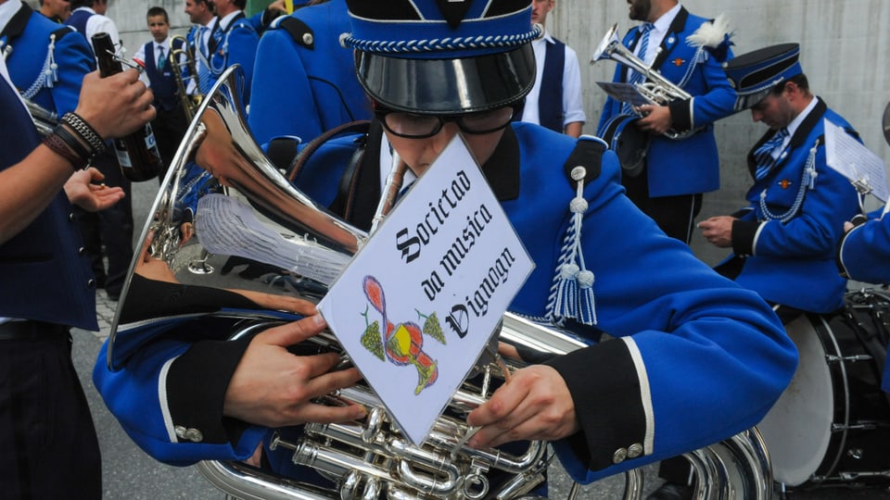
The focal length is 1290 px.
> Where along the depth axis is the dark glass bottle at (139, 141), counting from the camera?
around 1.99 m
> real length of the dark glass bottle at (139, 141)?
around 0.24 m
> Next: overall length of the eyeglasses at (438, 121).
around 0.12 m
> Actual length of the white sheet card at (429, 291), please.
around 0.23 m
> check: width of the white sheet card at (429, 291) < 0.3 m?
yep
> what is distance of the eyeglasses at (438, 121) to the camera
around 1.23 m
